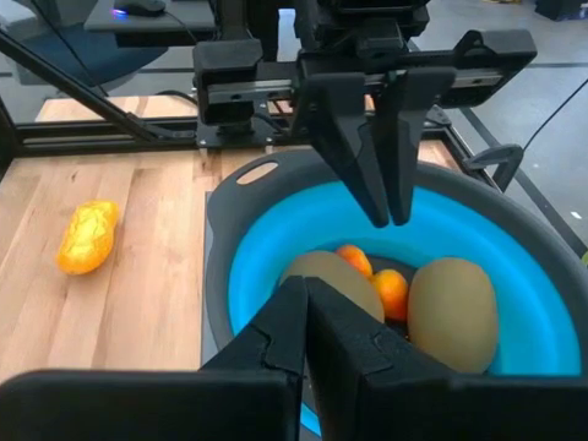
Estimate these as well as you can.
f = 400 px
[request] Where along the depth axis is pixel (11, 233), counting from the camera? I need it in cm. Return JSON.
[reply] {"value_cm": 50.3}
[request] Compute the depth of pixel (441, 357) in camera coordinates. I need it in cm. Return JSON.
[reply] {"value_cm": 23.0}
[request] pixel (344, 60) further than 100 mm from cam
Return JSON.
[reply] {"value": true}
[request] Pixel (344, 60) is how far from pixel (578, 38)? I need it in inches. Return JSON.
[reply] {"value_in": 163.9}
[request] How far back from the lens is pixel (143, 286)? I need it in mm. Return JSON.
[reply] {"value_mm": 461}
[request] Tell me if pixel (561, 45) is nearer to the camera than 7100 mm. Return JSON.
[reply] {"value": true}
